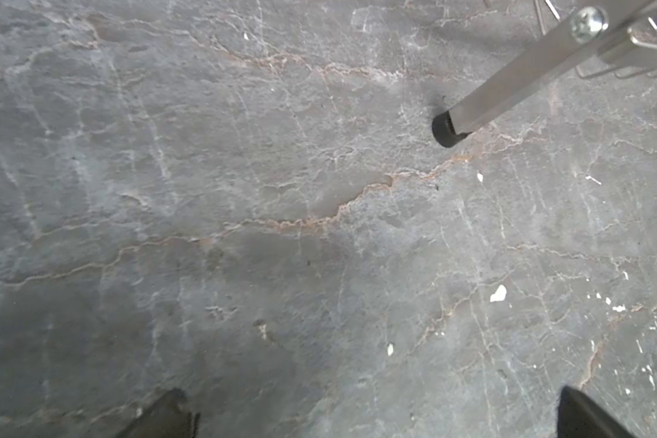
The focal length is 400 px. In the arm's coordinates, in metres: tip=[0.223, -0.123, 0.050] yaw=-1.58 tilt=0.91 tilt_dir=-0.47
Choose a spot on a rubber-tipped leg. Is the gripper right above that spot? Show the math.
Rubber-tipped leg: pixel (440, 125)
Going straight down, the gripper lands at: (303, 384)
Gap right in the image ~ 0.062 m
Gap up in the image ~ 0.103 m
Image right, in the arm's axes = (cos(yaw), sin(yaw)) = (cos(-1.58), sin(-1.58)) = (-0.009, -1.000)
Image up, in the arm's axes = (-sin(yaw), cos(yaw)) = (1.000, -0.009)
Move = gap right * image right + gap up * image up = 0.062 * (-0.009, -1.000) + 0.103 * (1.000, -0.009) = (0.102, -0.063) m
Target = tip + move = (0.223, -0.123) + (0.102, -0.063) = (0.325, -0.186) m
Distance to move = sqrt(0.102**2 + (-0.063)**2) = 0.120 m
Lined up (within 0.02 m)? 0.120 >= 0.02, so no
